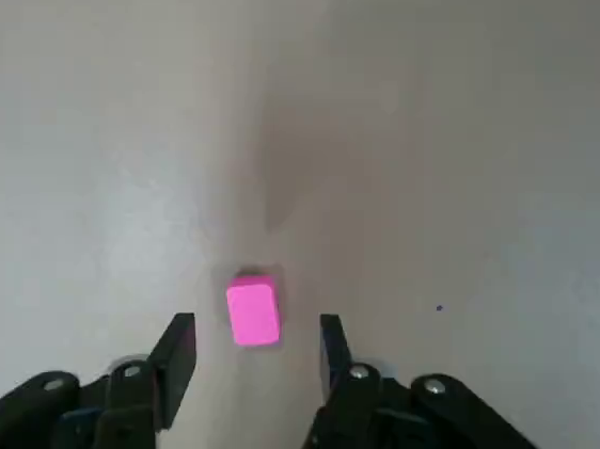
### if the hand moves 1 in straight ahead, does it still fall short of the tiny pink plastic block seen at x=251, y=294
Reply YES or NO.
YES

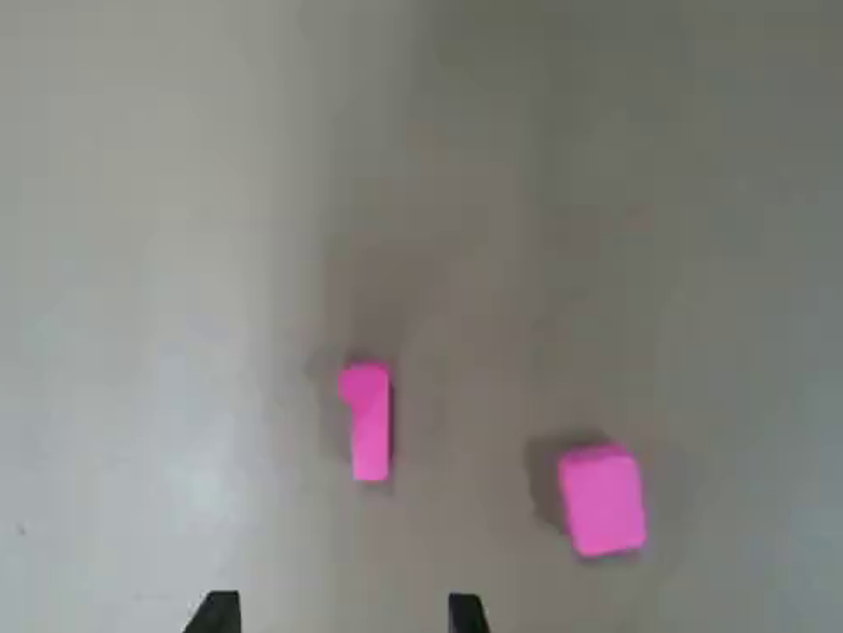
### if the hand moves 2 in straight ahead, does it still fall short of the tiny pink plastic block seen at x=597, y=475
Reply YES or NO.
YES

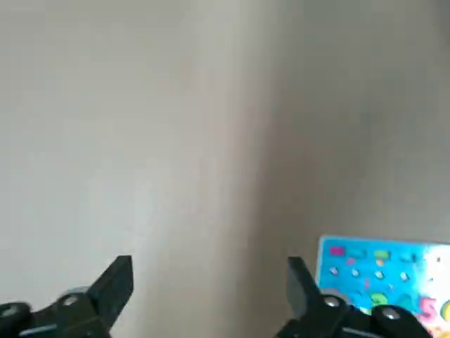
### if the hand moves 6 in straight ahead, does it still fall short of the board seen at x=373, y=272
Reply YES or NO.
YES

